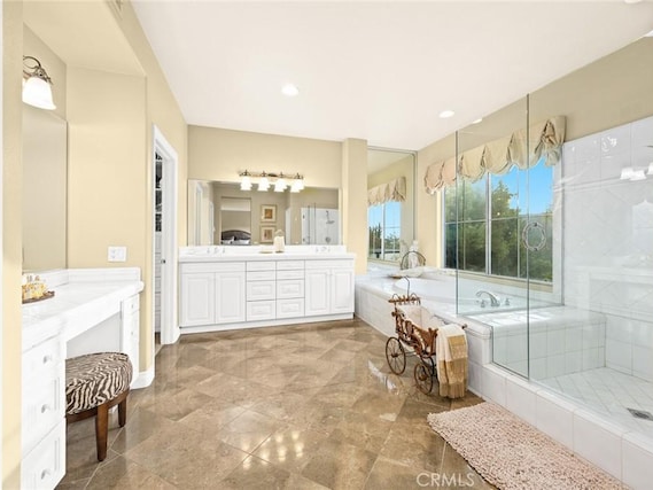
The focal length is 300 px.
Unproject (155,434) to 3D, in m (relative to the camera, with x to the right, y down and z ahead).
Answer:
(-0.99, 1.10, 1.79)

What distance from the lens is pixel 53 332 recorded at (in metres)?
1.24

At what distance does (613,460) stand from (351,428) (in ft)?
4.15

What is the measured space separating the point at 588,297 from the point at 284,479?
265 cm

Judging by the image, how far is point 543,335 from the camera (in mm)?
2213

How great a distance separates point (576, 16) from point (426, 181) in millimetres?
2843

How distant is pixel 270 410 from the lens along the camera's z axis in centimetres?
201

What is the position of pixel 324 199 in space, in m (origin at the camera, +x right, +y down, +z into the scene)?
(-0.02, -0.69, 4.55)

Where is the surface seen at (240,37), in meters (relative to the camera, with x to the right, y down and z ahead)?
(-0.63, -1.54, 2.27)

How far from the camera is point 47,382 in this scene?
1.21 meters

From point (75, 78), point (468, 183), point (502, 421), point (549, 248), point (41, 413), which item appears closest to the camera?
point (41, 413)

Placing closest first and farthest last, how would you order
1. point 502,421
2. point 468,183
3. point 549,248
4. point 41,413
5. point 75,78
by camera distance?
point 41,413 → point 502,421 → point 75,78 → point 549,248 → point 468,183

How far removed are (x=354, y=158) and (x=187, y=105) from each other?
7.29 feet

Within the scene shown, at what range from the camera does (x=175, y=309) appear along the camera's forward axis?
338cm

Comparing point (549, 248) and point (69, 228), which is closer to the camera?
point (69, 228)

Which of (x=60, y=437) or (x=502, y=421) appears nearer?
(x=60, y=437)

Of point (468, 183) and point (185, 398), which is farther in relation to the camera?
point (468, 183)

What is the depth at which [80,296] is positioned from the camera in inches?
67.9

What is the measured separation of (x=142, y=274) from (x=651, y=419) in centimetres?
328

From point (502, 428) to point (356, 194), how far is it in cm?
333

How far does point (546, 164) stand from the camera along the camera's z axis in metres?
2.73

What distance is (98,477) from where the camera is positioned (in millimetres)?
1476

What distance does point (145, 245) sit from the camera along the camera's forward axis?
230 cm
